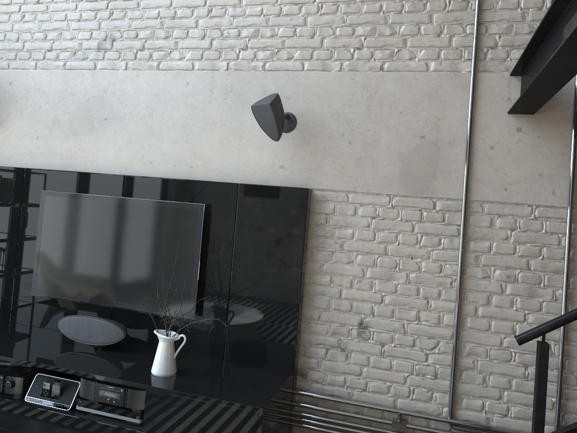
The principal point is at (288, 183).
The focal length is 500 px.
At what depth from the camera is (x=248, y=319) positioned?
3.26 m

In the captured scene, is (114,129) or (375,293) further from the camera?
(114,129)

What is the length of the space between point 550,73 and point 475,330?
160cm

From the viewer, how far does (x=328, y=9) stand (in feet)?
10.9

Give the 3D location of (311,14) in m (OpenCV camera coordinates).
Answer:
(0.16, -1.14, 3.36)

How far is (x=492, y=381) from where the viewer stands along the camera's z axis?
293 centimetres

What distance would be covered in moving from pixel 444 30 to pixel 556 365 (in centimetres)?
209

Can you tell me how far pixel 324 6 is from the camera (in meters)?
3.34

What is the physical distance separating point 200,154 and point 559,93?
2.31 meters

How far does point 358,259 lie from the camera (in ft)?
10.4

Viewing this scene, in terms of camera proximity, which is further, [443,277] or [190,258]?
[190,258]

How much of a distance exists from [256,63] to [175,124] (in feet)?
2.38

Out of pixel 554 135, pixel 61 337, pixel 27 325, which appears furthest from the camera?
pixel 27 325

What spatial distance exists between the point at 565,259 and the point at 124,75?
319cm

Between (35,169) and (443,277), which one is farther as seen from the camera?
(35,169)

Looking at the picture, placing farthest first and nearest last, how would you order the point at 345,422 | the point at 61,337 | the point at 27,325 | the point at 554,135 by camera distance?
the point at 27,325, the point at 61,337, the point at 345,422, the point at 554,135

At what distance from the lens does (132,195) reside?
11.6 ft

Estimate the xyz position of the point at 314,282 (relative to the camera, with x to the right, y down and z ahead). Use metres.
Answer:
(0.17, 0.64, 3.25)

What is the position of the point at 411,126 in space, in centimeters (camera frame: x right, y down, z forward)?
(77, -36, 314)

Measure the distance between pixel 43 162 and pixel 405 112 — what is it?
2.76 metres

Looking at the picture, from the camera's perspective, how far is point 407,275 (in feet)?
10.2

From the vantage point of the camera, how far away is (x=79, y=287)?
3.54 m

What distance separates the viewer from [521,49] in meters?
2.99
